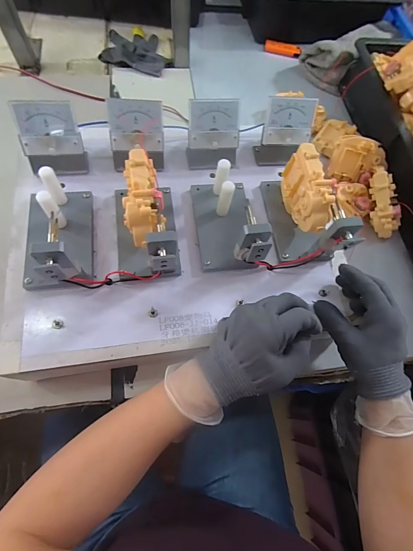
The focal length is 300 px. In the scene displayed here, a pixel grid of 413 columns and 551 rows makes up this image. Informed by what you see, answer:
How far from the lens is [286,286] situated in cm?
35.4

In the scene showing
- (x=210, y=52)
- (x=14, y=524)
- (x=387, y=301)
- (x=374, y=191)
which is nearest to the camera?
(x=14, y=524)

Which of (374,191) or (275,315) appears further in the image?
(374,191)

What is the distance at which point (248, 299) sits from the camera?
1.113 ft

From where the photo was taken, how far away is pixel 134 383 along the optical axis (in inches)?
14.16

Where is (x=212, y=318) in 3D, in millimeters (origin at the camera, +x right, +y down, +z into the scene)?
(6, 47, 329)

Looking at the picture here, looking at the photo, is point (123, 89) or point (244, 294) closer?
point (244, 294)

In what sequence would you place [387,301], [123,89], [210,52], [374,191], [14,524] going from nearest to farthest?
[14,524] < [387,301] < [374,191] < [123,89] < [210,52]

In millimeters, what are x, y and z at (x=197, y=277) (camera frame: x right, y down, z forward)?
(-10, 2, 346)

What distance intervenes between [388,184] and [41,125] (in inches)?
18.19

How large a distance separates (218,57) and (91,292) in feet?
1.938

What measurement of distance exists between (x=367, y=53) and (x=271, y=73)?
180 mm

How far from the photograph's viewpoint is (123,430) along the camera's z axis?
256mm

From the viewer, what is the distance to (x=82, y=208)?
35.7 cm

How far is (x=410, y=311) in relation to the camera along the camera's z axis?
17.57 inches

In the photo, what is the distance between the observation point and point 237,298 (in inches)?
13.34

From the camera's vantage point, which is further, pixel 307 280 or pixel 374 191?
pixel 374 191

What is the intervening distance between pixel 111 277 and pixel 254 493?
0.378 m

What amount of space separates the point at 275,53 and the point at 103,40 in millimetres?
368

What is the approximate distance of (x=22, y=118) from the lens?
327 mm

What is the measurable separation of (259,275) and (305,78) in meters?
0.505

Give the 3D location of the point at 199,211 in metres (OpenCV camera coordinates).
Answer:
(-0.009, -0.081, 0.378)

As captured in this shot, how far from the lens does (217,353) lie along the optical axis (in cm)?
28.3
